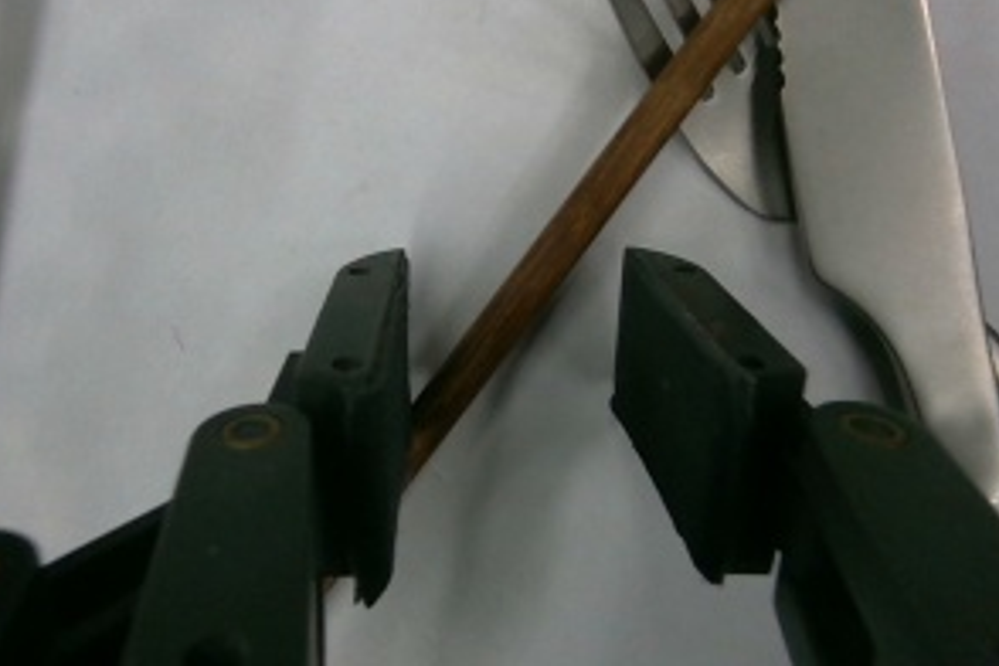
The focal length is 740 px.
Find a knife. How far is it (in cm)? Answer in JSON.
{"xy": [871, 107], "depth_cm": 10.0}
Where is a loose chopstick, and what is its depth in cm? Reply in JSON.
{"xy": [620, 158], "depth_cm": 10.5}
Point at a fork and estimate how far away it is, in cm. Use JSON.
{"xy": [739, 158], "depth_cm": 10.7}
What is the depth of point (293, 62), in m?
0.11
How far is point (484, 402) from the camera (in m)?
0.11
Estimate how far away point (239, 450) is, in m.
0.06
